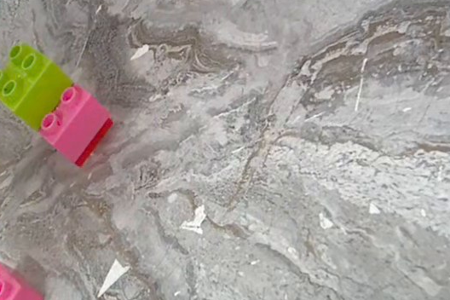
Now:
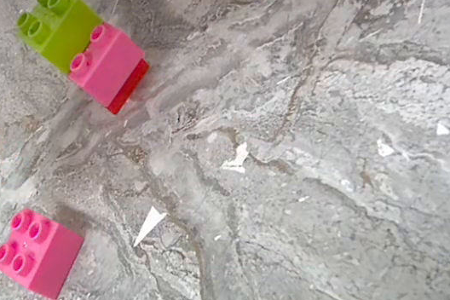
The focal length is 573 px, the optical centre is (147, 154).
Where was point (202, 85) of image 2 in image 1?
[163, 147]
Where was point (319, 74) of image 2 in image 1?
[269, 147]
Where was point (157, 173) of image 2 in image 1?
[120, 227]
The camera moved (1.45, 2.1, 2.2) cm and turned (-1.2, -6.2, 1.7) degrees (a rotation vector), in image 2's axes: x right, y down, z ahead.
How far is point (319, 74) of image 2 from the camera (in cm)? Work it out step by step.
Same point in image 1: (269, 147)
Lens distortion: small, but non-square pixels can throw off triangulation
Depth ≈ 24.3 cm
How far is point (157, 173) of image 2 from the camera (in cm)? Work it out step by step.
Same point in image 1: (120, 227)
Lens distortion: small, but non-square pixels can throw off triangulation
Depth ≈ 27.7 cm
